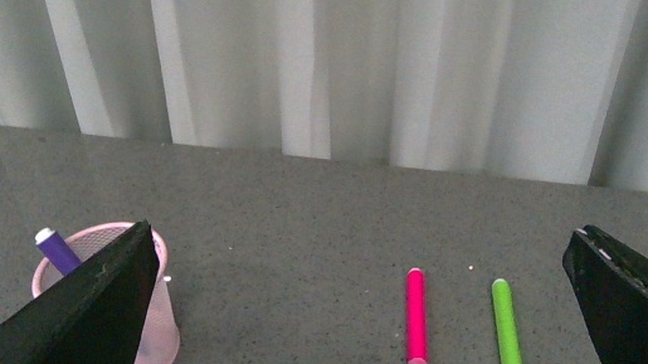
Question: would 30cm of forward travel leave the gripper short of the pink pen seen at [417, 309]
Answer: No

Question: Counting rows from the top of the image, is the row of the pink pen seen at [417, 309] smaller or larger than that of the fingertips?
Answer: Larger

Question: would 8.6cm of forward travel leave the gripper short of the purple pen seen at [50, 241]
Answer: Yes

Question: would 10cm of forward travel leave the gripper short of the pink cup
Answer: Yes

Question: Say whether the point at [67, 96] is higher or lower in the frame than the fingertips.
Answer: Higher

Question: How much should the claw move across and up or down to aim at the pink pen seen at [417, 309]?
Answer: 8.1cm to the right; 27.9cm down

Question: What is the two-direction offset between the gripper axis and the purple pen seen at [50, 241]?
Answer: 19.6cm to the left; 18.0cm down

